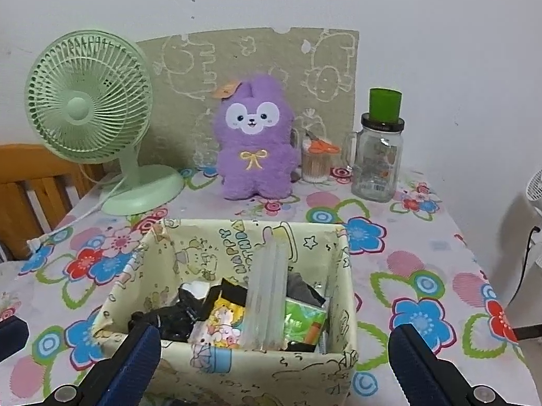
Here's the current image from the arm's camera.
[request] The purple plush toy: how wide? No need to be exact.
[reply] 121 mm.
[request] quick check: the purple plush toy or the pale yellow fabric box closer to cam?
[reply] The pale yellow fabric box.
